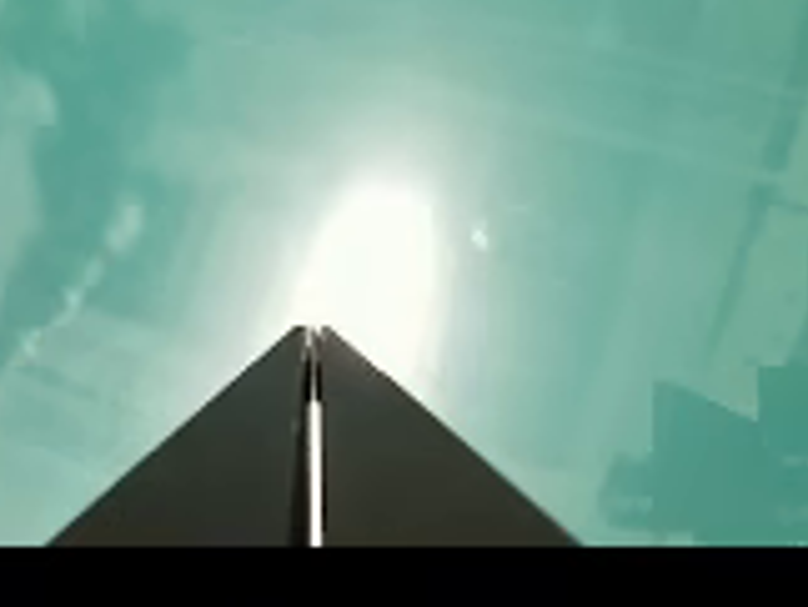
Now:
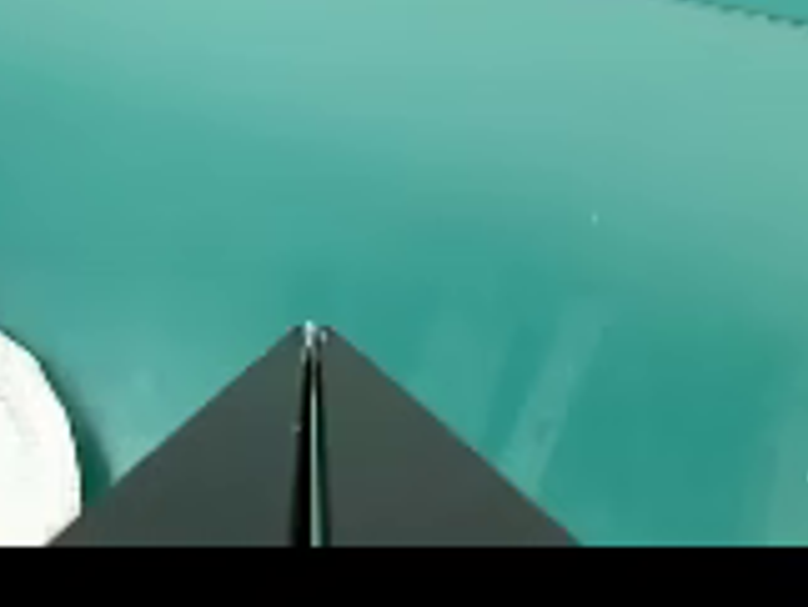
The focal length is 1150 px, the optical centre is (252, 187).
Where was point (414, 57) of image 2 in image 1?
out of view
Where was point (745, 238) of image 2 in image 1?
out of view
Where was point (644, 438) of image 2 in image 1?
out of view
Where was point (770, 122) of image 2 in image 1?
out of view
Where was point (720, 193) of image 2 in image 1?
out of view
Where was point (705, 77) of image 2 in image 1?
out of view
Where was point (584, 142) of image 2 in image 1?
out of view
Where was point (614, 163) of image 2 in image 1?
out of view
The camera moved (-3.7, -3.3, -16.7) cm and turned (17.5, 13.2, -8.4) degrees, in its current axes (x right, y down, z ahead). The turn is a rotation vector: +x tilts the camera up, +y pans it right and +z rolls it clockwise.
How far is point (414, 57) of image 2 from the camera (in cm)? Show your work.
Same point in image 1: out of view, so can't triangulate
Depth by eye ~ 69.2 cm
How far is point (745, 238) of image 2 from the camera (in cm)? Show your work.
Same point in image 1: out of view, so can't triangulate
Depth by eye ~ 60.8 cm
